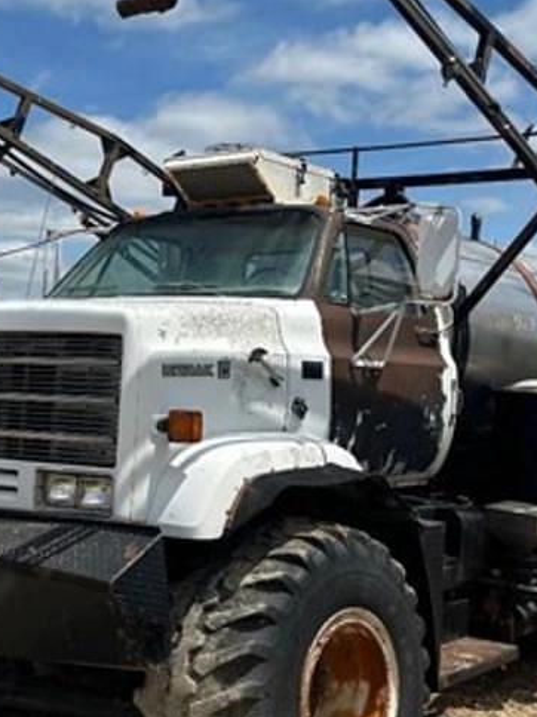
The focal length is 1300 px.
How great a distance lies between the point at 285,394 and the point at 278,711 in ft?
4.58

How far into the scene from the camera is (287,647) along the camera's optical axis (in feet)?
15.7

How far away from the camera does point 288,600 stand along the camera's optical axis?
15.8 ft

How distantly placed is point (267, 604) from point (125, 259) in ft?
8.28

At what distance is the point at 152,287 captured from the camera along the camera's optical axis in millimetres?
6400

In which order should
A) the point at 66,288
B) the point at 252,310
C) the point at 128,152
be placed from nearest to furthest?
the point at 252,310 < the point at 66,288 < the point at 128,152

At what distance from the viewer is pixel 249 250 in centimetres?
625

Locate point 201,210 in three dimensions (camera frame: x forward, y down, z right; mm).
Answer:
(6673, -762, -346)

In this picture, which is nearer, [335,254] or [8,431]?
[8,431]

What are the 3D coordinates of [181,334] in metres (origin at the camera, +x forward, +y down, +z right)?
(5.14, -0.09, -0.34)

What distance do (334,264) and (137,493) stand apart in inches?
69.4

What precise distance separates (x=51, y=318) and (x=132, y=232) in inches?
71.2

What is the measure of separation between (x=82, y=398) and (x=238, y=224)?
171 cm

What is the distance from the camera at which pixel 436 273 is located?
21.5ft

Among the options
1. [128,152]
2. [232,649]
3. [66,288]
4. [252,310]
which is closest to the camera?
[232,649]

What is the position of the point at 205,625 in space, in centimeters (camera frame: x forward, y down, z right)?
(468, 94, -22)

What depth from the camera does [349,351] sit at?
6.03 metres

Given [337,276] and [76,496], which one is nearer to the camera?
[76,496]

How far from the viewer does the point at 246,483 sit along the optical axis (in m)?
4.91

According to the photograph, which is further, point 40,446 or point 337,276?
point 337,276

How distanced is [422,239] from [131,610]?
109 inches

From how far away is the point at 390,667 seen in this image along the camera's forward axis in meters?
5.36

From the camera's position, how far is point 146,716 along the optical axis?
185 inches
